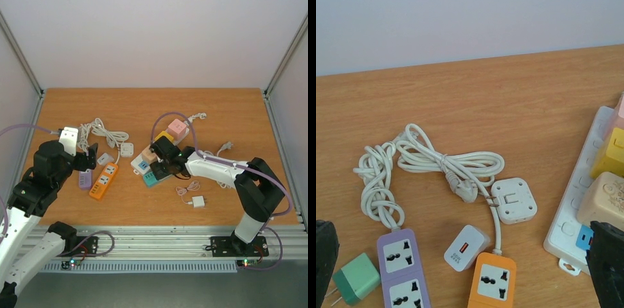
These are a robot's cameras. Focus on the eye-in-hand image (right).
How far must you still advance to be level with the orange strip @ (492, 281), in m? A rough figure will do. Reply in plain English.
The remaining forward travel before the fingers are even with the orange strip @ (492, 281) is 0.14 m.
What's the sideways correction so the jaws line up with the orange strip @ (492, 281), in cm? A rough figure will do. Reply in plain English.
For the fingers to line up with the orange strip @ (492, 281), the hand should shift 4 cm right.
